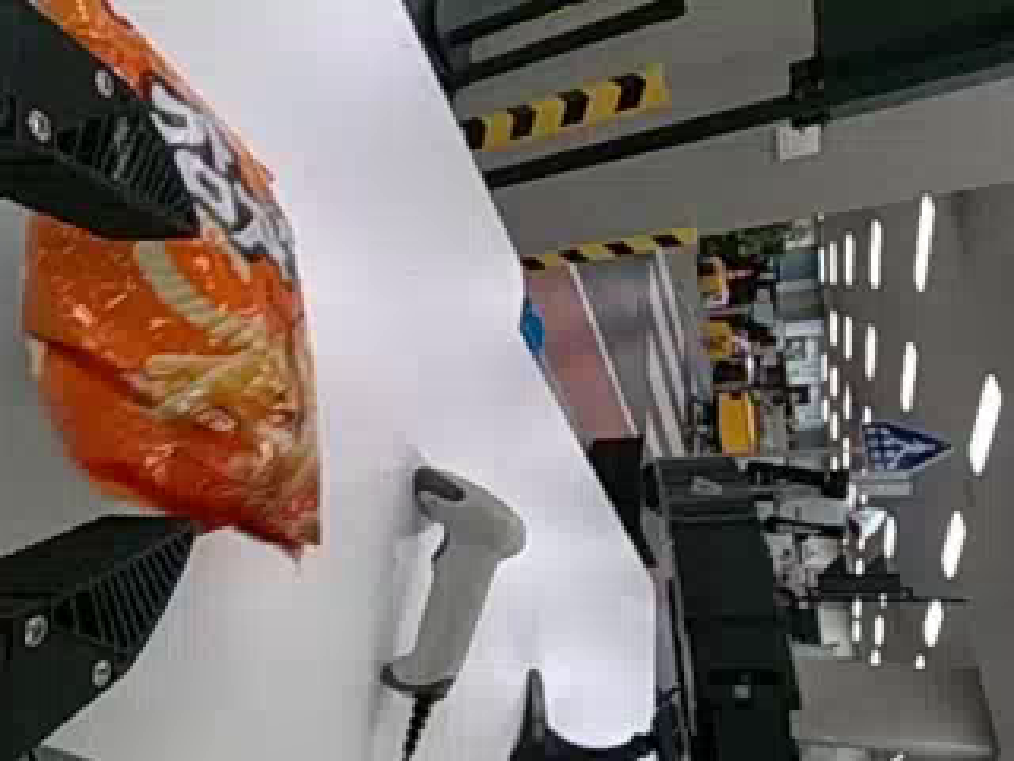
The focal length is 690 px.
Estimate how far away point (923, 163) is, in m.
2.109
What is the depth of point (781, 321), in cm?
938.0
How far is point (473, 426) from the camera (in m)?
0.654
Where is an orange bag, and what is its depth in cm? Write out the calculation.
Pixel: (172, 363)
Edge pixels: (27, 285), (293, 270)
Size in pixels = √((293 − 27)² + (285 − 270)²) = 266 px
Physical size ≈ 9.4 cm
Depth = focal length × physical size ÷ size in pixels = 690 × 9.4 ÷ 266 = 24.4 cm
